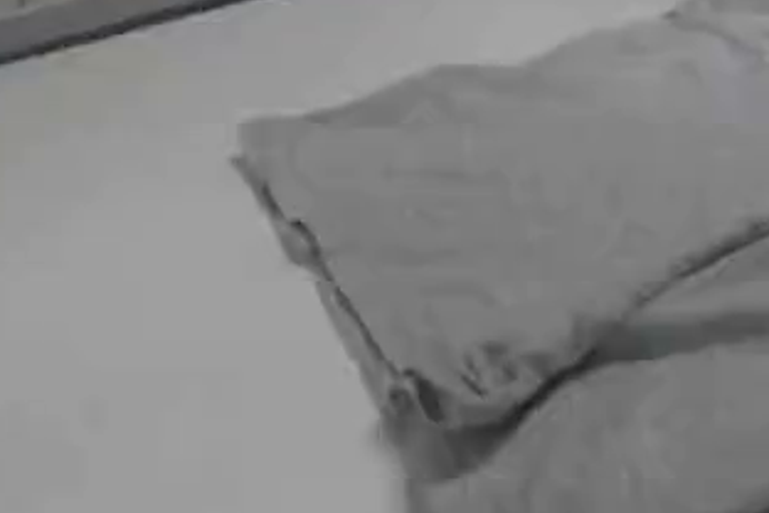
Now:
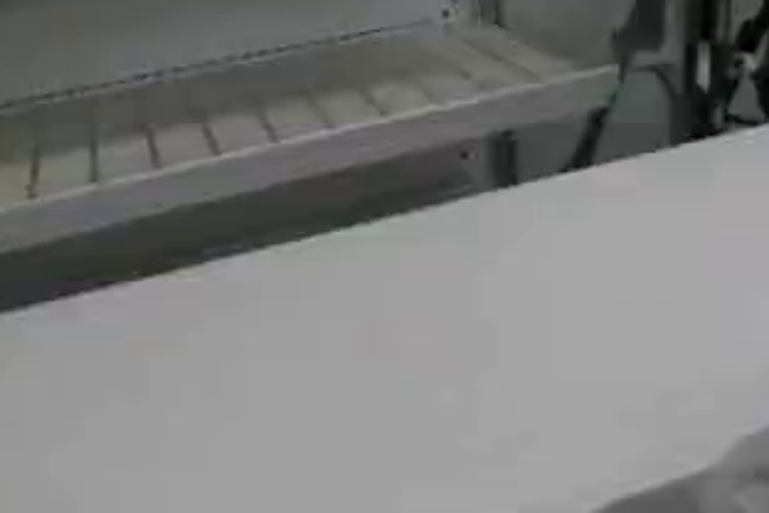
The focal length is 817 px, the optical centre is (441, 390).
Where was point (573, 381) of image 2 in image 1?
[363, 66]
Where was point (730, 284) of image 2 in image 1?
[482, 12]
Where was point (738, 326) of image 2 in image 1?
[473, 33]
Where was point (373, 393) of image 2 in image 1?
[244, 80]
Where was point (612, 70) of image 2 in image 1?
out of view
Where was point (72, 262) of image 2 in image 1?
hidden
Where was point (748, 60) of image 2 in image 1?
out of view
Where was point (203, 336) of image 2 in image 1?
[144, 61]
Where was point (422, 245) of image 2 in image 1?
[294, 2]
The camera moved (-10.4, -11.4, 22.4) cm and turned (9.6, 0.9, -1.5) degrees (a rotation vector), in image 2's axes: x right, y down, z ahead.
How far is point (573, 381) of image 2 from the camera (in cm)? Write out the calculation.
Match in image 1: (363, 66)
Lens distortion: small
Without the rotation = (363, 66) rotated by (-9.6, -0.9, 1.5) degrees = (361, 214)
Parallax in x = 361 - 573 = -212 px
Pixels from centre = 361 - 441 = -80 px
Depth = (focal length × move right - pixels from centre × move ahead) / parallax = (817 × (-10.4) - (-80) × 22.4) / (-212) = (-8496.8 - (-1792)) / (-212) = -6704.8 / (-212) = 31.6 cm
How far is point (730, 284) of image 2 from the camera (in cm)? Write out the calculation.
Match in image 1: (482, 12)
Lens distortion: small
Without the rotation = (482, 12) rotated by (-9.6, -0.9, 1.5) degrees = (475, 169)
Parallax in x = 475 - 730 = -255 px
Pixels from centre = 475 - 441 = 34 px
Depth = (focal length × move right - pixels from centre × move ahead) / parallax = (817 × (-10.4) - 34 × 22.4) / (-255) = (-8496.8 - 761.6) / (-255) = -9258.4 / (-255) = 36.3 cm
